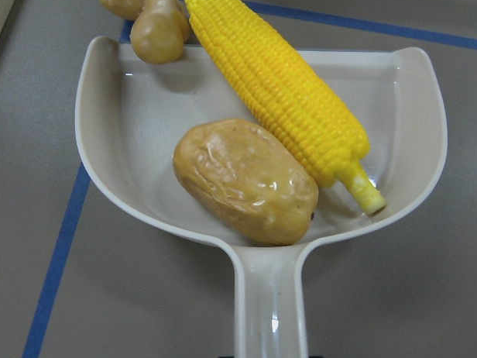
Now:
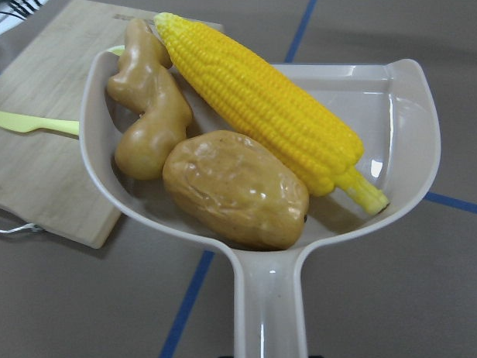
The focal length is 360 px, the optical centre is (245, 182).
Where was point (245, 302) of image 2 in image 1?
moved
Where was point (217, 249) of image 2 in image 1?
moved
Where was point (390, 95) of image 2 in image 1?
moved
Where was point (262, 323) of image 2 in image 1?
moved
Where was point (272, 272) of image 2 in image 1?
moved
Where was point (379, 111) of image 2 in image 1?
moved
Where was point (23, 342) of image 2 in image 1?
out of view
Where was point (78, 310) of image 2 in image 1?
out of view
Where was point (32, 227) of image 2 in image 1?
out of view
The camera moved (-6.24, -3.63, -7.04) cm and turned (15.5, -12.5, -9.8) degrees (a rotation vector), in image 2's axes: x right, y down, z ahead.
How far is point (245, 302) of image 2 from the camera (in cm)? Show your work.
In image 1: it moved, so can't triangulate
Depth by eye ≈ 14.6 cm
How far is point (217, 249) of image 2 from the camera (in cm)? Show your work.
In image 1: it moved, so can't triangulate
Depth by eye ≈ 16.9 cm
